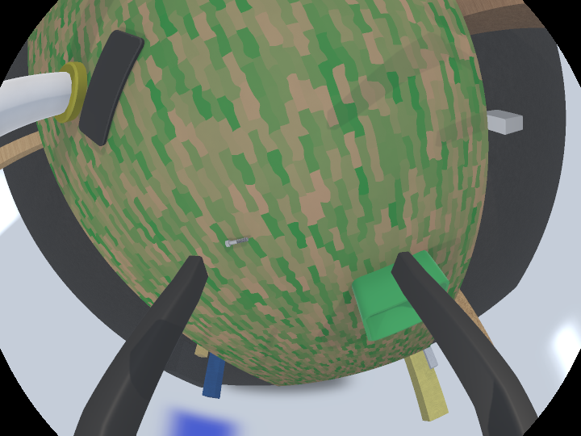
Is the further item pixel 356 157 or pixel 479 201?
pixel 479 201

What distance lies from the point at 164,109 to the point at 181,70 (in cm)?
4.4

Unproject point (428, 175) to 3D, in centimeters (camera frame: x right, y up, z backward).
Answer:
(17.0, 5.2, -20.0)

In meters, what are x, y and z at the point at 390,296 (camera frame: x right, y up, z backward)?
(0.136, -0.106, -0.229)

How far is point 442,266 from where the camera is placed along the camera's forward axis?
0.943ft

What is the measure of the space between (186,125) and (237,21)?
11.9cm

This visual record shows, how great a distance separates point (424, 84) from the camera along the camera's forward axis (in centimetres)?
14.5

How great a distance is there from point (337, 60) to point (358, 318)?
41.7cm

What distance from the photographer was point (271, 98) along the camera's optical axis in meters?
0.160

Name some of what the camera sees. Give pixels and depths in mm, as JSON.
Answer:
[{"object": "phone", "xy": [114, 89], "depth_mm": 125}, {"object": "bin", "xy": [388, 295], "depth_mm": 233}, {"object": "bolt", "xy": [236, 241], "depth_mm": 233}]

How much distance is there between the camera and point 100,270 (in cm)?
146.6

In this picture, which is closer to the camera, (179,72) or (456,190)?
(179,72)

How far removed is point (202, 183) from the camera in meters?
0.200

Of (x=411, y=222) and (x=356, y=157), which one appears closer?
(x=356, y=157)

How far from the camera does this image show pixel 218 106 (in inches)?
6.33

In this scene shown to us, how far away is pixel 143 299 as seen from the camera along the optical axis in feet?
1.040

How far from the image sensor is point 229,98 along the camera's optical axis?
0.516 ft

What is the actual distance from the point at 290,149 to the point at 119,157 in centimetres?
21.5
